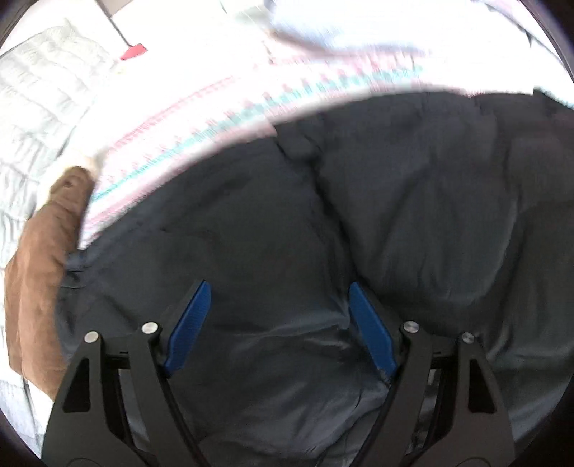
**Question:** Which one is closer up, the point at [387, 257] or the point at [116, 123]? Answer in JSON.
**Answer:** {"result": "point at [387, 257]"}

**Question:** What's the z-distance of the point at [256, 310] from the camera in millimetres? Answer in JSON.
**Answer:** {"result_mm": 109}

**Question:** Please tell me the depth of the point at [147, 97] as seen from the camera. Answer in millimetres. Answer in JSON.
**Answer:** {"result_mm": 295}

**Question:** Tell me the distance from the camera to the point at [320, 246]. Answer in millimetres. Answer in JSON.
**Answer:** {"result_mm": 116}

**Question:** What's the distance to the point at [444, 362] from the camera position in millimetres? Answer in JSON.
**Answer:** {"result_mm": 54}

